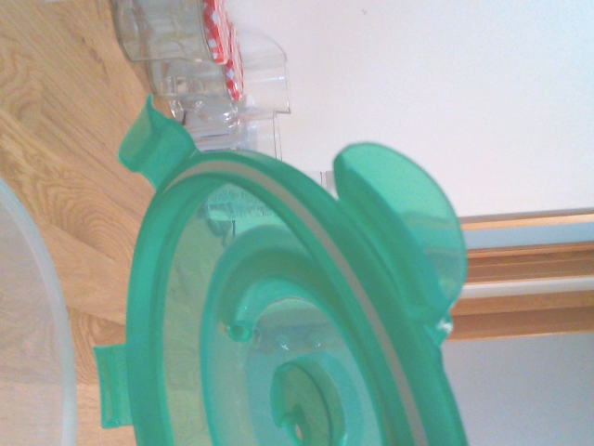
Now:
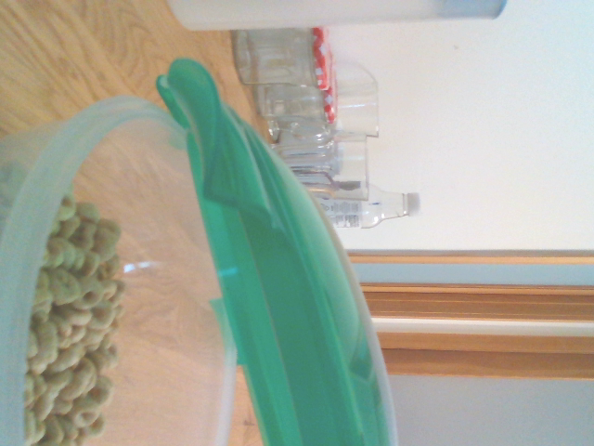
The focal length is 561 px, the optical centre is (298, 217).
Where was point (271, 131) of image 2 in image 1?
[174, 112]
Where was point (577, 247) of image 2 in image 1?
[500, 210]
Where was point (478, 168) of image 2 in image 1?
[398, 138]
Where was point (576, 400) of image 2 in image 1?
[510, 355]
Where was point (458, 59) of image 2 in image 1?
[368, 25]
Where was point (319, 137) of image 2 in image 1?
[227, 116]
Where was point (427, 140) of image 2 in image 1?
[344, 113]
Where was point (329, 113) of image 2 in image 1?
[232, 90]
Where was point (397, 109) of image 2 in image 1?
[310, 81]
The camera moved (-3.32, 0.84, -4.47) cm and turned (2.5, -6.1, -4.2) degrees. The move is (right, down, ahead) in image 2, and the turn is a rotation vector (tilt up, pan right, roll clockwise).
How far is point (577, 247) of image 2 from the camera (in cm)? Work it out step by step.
Same point in image 1: (500, 210)
Lens distortion: small
Corrected for the turn = (500, 210) rotated by (-2.5, 6.1, 4.2) degrees = (570, 253)
Shift in x = 570 - 577 = -7 px, too small to triangulate
Depth ≈ 114.1 cm
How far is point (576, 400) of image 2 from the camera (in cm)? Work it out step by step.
Same point in image 1: (510, 355)
Lens distortion: small
Corrected for the turn = (510, 355) rotated by (-2.5, 6.1, 4.2) degrees = (572, 407)
Shift in y = 407 - 400 = 7 px, too small to triangulate
Depth ≈ 190.9 cm
